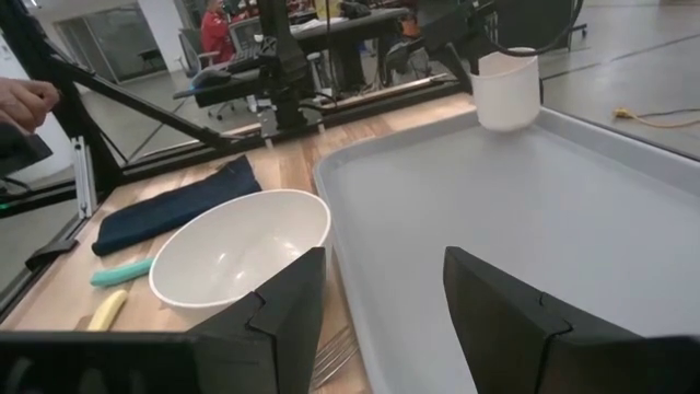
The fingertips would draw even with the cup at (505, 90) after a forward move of 39.0 centimeters.
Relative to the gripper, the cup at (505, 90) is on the right.
